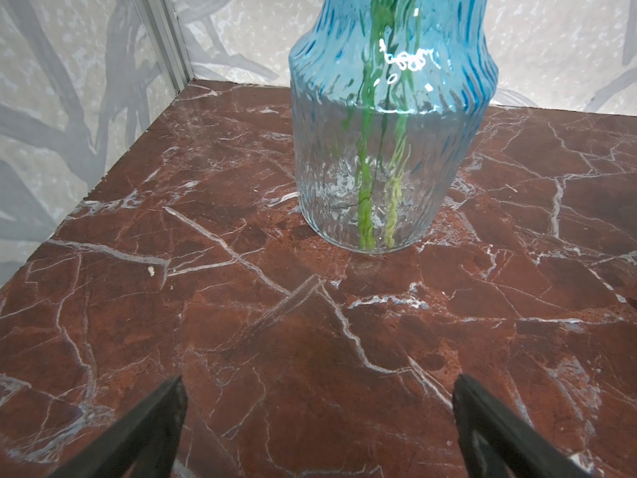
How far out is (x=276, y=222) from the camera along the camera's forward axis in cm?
22.9

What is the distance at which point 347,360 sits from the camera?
165 mm

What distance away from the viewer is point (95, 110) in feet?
0.98

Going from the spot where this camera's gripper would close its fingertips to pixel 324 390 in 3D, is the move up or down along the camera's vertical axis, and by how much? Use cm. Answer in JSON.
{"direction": "down", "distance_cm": 3.2}

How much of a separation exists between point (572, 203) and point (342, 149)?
244 millimetres

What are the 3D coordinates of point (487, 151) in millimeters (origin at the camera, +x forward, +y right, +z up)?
(292, 185, 89)

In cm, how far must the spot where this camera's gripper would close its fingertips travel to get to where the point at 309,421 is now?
6.6

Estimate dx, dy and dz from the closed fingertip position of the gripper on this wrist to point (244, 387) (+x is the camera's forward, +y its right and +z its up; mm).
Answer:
(59, -43, -30)

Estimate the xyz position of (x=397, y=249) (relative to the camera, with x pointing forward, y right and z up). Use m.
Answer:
(0.211, 0.062, -0.007)

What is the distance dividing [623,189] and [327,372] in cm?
32.9

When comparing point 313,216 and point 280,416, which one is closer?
point 280,416

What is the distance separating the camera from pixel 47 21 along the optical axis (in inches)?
9.59

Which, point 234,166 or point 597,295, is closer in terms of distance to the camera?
point 597,295

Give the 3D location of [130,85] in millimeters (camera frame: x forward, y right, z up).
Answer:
(336, -237, 182)

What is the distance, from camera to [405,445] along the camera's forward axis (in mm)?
140

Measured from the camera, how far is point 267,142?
11.69 inches

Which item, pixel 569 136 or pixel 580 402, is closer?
pixel 580 402

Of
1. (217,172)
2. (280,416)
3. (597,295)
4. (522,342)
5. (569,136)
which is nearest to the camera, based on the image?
(280,416)

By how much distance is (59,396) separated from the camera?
15.2cm

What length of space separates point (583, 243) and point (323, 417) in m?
0.24

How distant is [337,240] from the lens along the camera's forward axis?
20.8 cm

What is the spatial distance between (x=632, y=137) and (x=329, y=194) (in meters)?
0.39

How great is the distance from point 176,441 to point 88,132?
1.102 feet

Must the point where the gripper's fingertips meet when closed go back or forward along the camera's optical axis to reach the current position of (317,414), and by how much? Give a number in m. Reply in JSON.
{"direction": "forward", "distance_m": 0.052}

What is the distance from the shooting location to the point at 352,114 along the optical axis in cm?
13.1

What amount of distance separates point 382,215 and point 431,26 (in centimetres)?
9.7

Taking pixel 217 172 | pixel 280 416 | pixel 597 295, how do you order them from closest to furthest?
pixel 280 416 < pixel 597 295 < pixel 217 172
